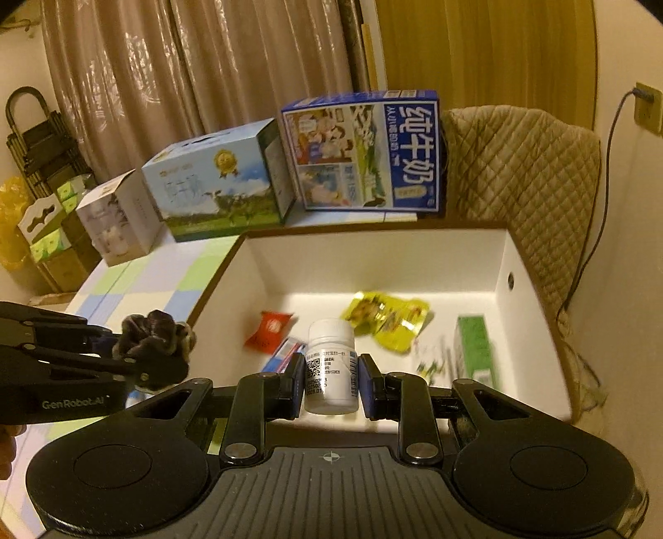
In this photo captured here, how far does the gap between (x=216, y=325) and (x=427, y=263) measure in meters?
0.267

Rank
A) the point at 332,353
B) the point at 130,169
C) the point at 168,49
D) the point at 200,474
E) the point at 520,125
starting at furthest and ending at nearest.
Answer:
the point at 130,169, the point at 168,49, the point at 520,125, the point at 332,353, the point at 200,474

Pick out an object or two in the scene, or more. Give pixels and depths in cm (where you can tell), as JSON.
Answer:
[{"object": "quilted chair", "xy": [518, 174], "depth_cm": 52.2}, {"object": "white pill bottle", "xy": [332, 367], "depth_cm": 12.9}, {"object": "blue-red pack", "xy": [286, 353]}, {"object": "scrunchie", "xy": [153, 336], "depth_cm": 17.8}]

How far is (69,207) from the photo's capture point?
3.744 feet

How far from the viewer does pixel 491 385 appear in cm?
24.5

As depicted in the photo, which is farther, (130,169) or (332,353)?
(130,169)

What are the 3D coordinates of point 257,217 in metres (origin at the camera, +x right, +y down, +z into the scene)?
(-0.145, -0.138, 0.593)

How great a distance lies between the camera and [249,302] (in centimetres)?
41.4

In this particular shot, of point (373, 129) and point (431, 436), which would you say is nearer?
point (431, 436)

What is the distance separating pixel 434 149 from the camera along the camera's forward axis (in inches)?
18.68

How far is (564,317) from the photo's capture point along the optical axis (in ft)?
2.195

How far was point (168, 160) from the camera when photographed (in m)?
0.513

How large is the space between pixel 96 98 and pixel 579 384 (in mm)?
2434

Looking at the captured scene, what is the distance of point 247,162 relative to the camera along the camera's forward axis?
20.10 inches

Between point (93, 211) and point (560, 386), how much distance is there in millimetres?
838

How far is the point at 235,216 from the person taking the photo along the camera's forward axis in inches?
23.42

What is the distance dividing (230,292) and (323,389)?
0.898 feet

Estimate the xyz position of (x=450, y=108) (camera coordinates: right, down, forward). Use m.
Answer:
(0.236, -0.354, 0.505)
